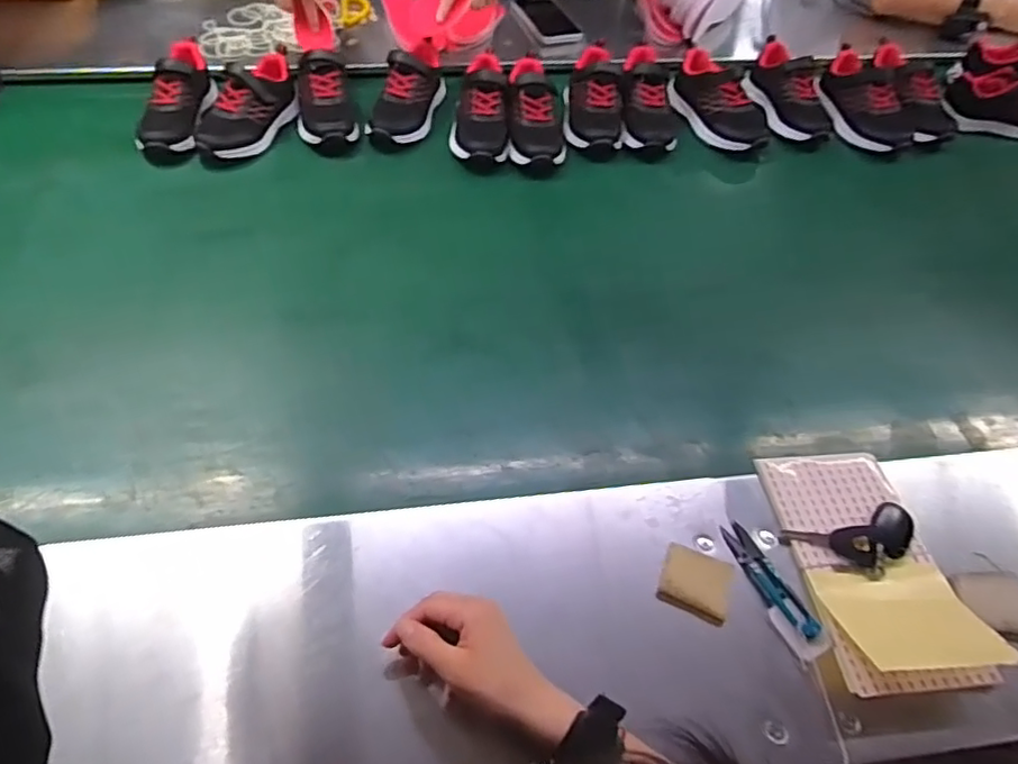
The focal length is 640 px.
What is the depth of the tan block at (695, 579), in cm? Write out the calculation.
Endpoints: (660, 571), (729, 597)
Physical span ≈ 6.4 cm
Span in the image = √((729 − 660)² + (597 − 571)²) = 74 px
Distance = focal length × physical span / span in the image = 640 × 6.4 / 74 = 55.4 cm
